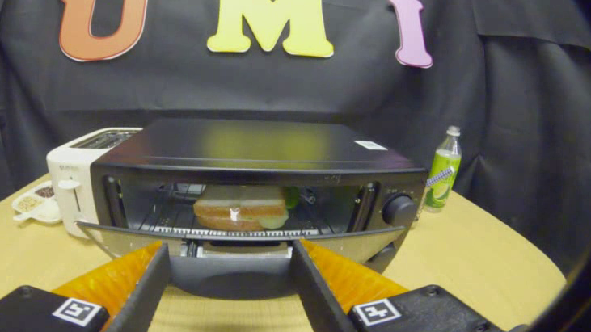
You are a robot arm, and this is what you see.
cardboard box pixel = No cardboard box in view.
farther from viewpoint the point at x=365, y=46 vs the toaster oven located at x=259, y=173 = point at x=365, y=46
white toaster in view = Yes.
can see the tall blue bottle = No.
